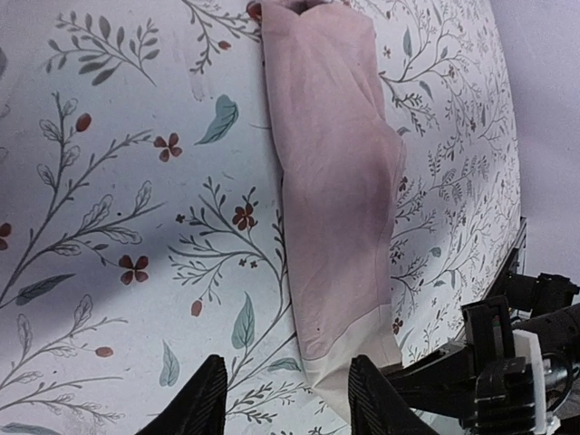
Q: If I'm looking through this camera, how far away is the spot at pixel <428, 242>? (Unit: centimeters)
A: 26.1 centimeters
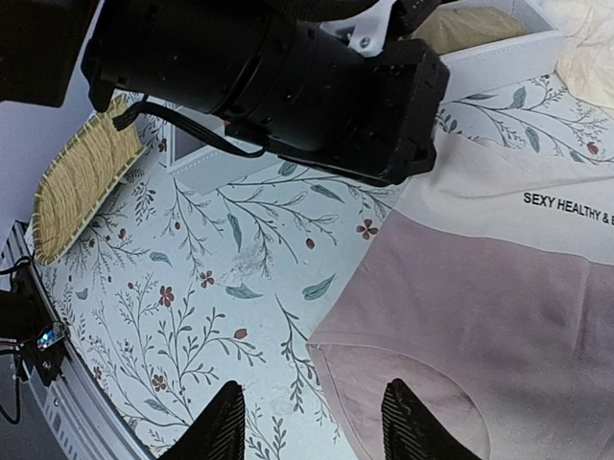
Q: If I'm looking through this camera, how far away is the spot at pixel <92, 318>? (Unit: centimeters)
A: 28.9 centimeters
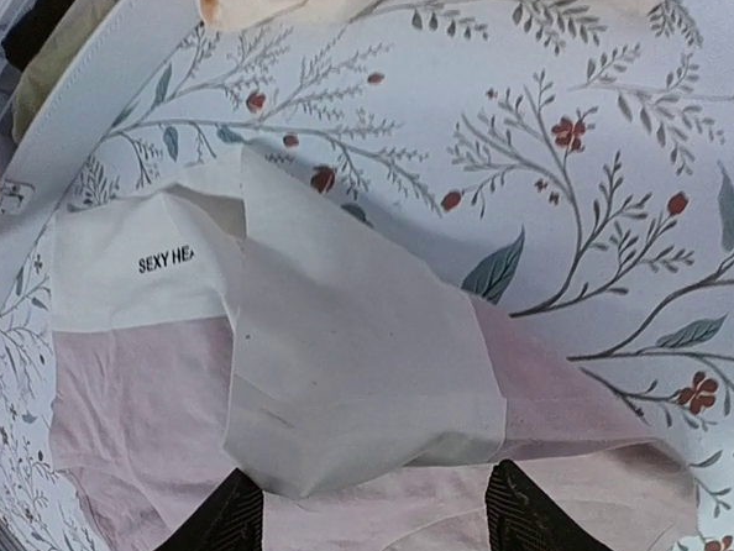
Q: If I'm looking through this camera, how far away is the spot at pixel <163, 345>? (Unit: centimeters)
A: 19.2 centimeters
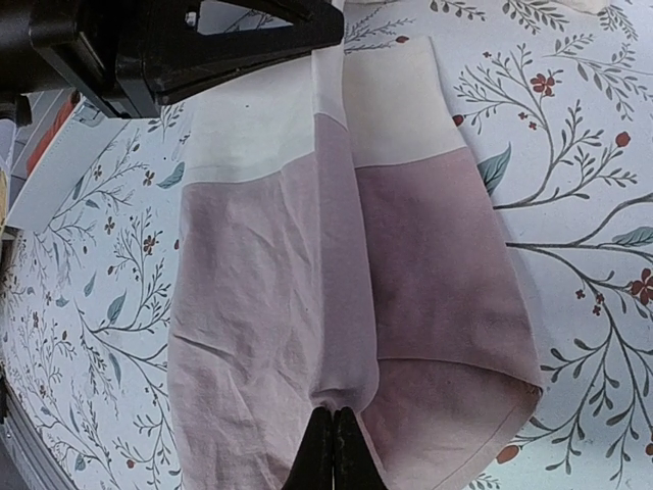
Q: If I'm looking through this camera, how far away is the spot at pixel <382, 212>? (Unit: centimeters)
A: 15.5 centimeters
